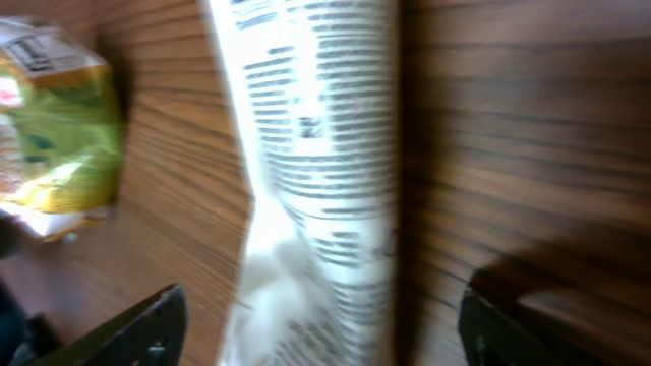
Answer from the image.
<question>To spot the green packet at 62,128 near the beginning of an edge-to-edge sweep of the photo, should the sweep begin at the right or left edge?
[A] left
[B] right</question>
<answer>A</answer>
<question>Gust hitting the green packet at 62,128 on its centre-facing side: would it move left or right in the photo?
[A] left
[B] right</question>
<answer>A</answer>
<question>If the camera moved only as far as the green packet at 62,128 is away, would it still fall short of the white packet at 308,50?
[A] no
[B] yes</question>
<answer>A</answer>
<question>In a re-render with exponential distance fog, which would show stronger contrast, the white packet at 308,50 or the green packet at 62,128?
[A] the white packet
[B] the green packet</question>
<answer>A</answer>
